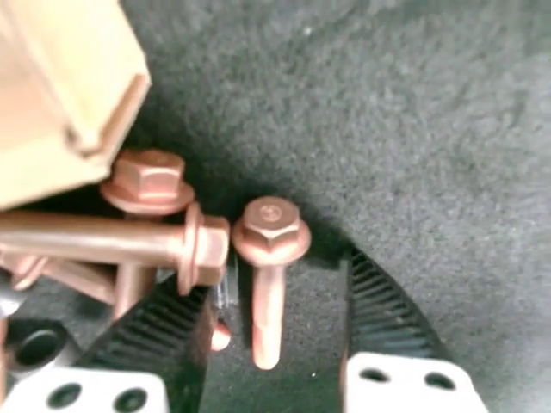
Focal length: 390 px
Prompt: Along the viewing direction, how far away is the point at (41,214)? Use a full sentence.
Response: Measured from the camera, the point at (41,214) is 3.5 inches away.

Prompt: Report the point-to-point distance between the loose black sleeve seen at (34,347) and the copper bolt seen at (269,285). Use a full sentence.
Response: The estimated distance from the copper bolt seen at (269,285) to the loose black sleeve seen at (34,347) is 3.1 inches.

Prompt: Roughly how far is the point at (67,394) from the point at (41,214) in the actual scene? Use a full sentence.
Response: As the crow flies, the point at (67,394) to the point at (41,214) is 1.6 inches.

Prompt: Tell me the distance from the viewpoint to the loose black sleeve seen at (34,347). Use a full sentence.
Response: The loose black sleeve seen at (34,347) is at a depth of 4.9 inches.

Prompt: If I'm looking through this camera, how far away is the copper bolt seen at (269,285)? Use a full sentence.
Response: From the look of it, the copper bolt seen at (269,285) is 4.2 inches from the camera.

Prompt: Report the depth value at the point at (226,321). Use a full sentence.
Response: The point at (226,321) has a depth from the camera of 5.4 inches.

